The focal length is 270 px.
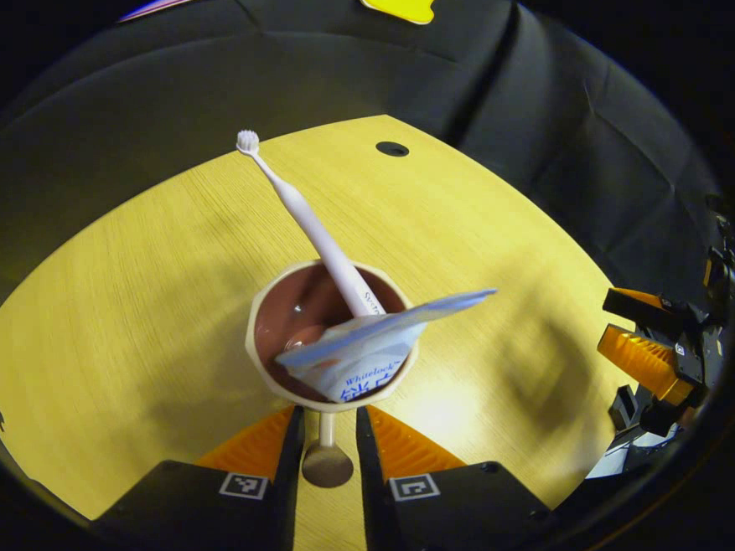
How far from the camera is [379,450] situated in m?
0.089

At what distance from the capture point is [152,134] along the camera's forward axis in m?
0.196

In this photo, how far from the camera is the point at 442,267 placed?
267mm

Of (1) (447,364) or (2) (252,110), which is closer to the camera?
(1) (447,364)

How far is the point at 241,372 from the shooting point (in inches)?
7.29

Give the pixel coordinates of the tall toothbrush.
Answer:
(309, 226)

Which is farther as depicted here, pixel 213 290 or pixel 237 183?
pixel 237 183

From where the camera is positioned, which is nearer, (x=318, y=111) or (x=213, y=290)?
(x=213, y=290)

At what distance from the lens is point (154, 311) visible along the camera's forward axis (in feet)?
0.649

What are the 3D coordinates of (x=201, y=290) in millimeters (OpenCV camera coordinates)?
(-157, 14, 220)

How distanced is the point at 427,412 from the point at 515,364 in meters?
0.104

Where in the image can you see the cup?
(286, 311)

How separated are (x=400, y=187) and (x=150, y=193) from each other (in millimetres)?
355

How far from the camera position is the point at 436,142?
429 mm

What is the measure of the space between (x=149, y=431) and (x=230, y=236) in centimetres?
24.1

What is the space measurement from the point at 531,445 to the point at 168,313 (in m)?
0.383

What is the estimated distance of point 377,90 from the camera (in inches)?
15.00

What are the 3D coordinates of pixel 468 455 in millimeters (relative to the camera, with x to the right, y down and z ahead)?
(92, 168, 167)

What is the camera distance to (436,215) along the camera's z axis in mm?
309
